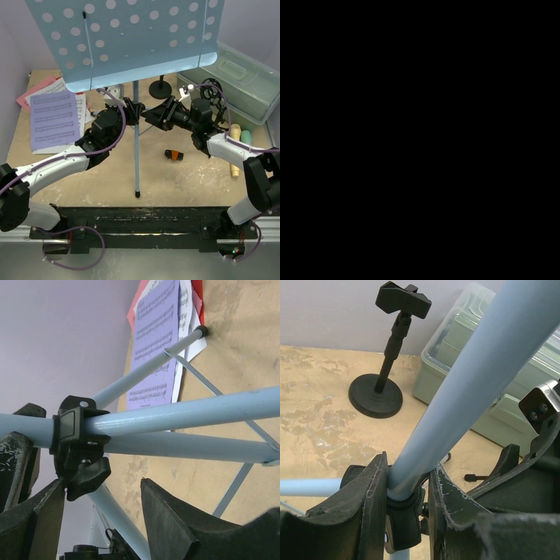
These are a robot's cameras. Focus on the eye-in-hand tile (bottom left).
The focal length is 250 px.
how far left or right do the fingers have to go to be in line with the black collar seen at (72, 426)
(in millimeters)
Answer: Left 16 mm.
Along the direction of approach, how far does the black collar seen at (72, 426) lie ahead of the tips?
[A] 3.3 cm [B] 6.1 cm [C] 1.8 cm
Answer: C
